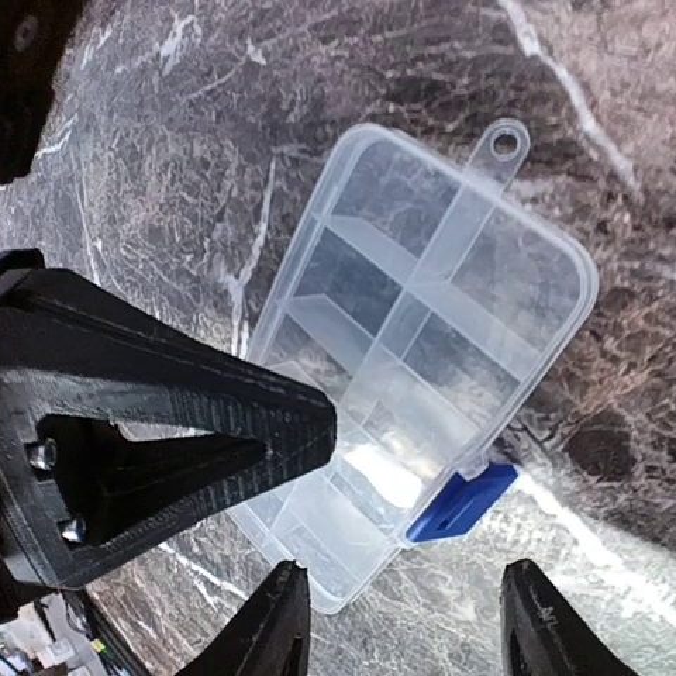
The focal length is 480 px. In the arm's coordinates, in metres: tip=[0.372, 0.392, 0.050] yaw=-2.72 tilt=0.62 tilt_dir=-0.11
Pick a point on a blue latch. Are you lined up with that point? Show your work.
Blue latch: at (462, 503)
Where the gripper would land if lowered straight down: (450, 538)
Offset right in the picture ≈ 0.003 m
Offset up in the picture ≈ 0.011 m
Picture right, in the arm's axes = (cos(yaw), sin(yaw)) = (cos(-2.72), sin(-2.72)) = (-0.912, -0.409)
Picture up, in the arm's axes = (-sin(yaw), cos(yaw)) = (0.409, -0.912)
Move = offset right × picture right + offset up × picture up = 0.003 × (-0.912, -0.409) + 0.011 × (0.409, -0.912) = (0.002, -0.011) m
Target = tip + move = (0.372, 0.392) + (0.002, -0.011) = (0.374, 0.381) m
Length of the move = √(0.002² + (-0.011)²) = 0.011 m
Lined up (within 0.02 m)? 0.011 < 0.02, so yes
